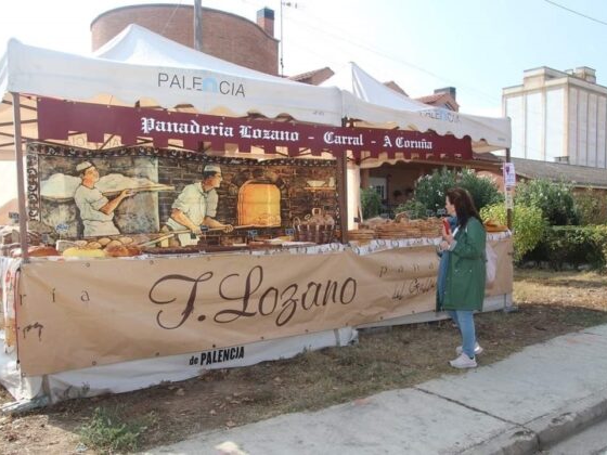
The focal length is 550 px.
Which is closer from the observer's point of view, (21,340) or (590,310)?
(21,340)

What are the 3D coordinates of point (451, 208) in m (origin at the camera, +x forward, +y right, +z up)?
(5.56, 1.50, 0.19)

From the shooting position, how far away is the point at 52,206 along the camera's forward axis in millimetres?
7097

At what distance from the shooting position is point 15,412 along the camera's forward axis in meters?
4.29

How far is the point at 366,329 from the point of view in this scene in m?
6.72

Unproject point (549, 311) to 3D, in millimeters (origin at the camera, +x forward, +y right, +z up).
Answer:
(8319, 3714, -1271)

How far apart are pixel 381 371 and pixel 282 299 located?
122 cm

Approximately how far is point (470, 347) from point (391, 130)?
291cm

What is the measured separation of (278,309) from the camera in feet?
18.5

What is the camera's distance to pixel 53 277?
4.37m

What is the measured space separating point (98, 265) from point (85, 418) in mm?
1213

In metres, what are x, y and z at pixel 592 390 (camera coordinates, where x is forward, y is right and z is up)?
(4.95, 2.60, -1.47)

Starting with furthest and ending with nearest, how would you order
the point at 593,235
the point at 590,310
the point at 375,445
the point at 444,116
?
1. the point at 593,235
2. the point at 590,310
3. the point at 444,116
4. the point at 375,445

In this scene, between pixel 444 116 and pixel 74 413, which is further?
pixel 444 116

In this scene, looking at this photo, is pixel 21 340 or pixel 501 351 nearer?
pixel 21 340

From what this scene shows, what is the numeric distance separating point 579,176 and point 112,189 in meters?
32.7

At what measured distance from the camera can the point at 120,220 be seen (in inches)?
296

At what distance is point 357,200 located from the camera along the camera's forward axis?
10356mm

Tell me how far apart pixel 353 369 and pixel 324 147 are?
245cm

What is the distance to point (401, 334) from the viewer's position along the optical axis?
266 inches

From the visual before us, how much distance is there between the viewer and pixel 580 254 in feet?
42.1

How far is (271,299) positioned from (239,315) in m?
0.40

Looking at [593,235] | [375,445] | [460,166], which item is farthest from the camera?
[460,166]
